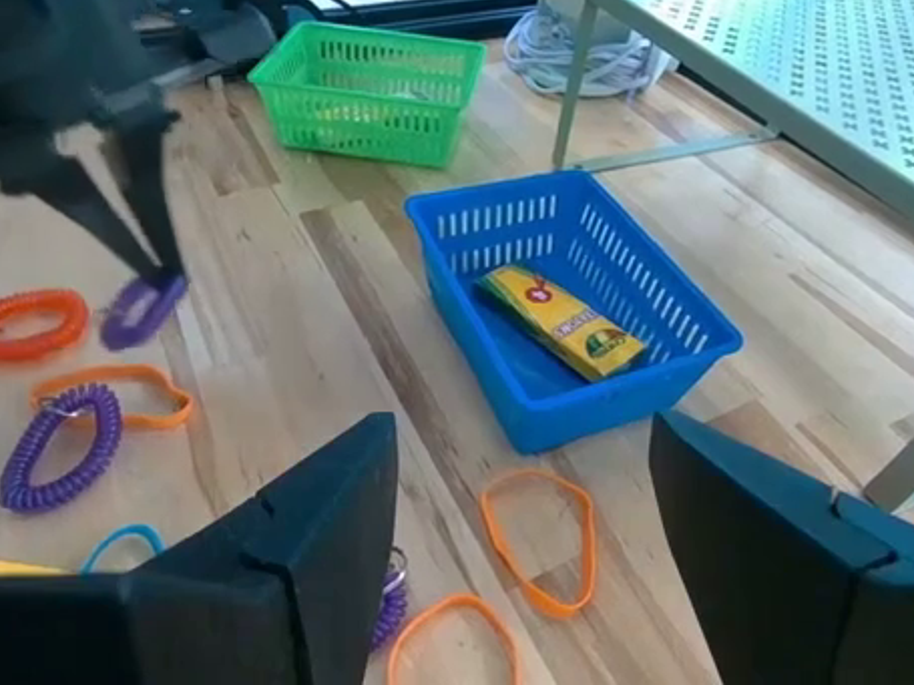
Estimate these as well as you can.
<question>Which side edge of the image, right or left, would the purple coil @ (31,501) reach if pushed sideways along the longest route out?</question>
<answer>right</answer>
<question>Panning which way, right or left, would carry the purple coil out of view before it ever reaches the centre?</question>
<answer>right</answer>
